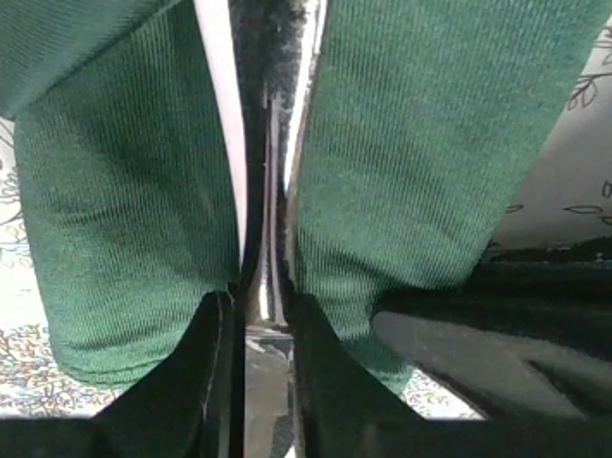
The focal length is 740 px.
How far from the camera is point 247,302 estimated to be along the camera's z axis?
0.434 ft

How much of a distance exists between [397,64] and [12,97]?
56 mm

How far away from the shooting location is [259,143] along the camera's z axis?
0.108 metres

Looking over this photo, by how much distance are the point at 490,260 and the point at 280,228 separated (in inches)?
2.05

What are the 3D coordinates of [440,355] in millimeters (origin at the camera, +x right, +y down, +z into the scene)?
(26, 25, 148)

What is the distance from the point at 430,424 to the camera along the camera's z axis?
35 mm

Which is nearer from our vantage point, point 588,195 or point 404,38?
point 404,38

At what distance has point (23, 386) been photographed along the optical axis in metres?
0.211

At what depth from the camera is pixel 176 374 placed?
97mm

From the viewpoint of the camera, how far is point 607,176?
0.479 ft

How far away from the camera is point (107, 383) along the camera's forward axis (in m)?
0.163

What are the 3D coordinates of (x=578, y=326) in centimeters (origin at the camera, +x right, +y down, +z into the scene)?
(4.6, 1.6, 12.8)

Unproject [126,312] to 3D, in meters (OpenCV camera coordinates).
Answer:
(-0.035, 0.016, 0.145)

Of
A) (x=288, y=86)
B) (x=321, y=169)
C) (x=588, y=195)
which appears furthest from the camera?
(x=588, y=195)

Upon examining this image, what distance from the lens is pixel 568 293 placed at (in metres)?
0.139

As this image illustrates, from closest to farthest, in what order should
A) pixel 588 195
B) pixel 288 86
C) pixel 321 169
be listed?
pixel 288 86
pixel 321 169
pixel 588 195

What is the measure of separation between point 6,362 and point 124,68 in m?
0.124

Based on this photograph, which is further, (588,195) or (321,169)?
(588,195)

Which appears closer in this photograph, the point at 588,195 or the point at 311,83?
the point at 311,83

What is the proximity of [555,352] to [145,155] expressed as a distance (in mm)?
76

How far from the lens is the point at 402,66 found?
10.7cm

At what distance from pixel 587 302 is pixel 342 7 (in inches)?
2.84
